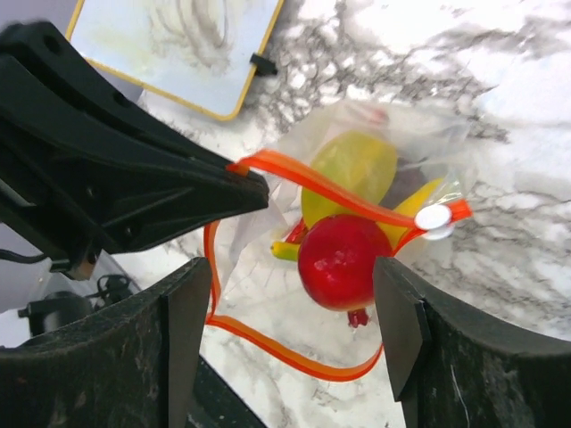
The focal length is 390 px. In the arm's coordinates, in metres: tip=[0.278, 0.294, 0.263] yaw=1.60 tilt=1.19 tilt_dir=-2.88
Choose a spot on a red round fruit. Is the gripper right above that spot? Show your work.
Red round fruit: at (344, 260)
Going straight down, the gripper lands at: (434, 293)
Offset right in the picture ≈ -0.030 m
Offset up in the picture ≈ 0.017 m
Picture right, in the arm's axes = (cos(yaw), sin(yaw)) = (cos(1.60), sin(1.60)) = (-0.029, 1.000)
Picture up, in the arm's axes = (-sin(yaw), cos(yaw)) = (-1.000, -0.029)
Move = offset right · picture right + offset up · picture up = -0.030 · (-0.029, 1.000) + 0.017 · (-1.000, -0.029) = (-0.016, -0.030) m
Target = tip + move = (0.278, 0.294) + (-0.016, -0.030) = (0.262, 0.264) m
Distance to move = √((-0.016)² + (-0.030)²) = 0.034 m
Lined up (within 0.02 m)? 0.034 ≥ 0.02, so no
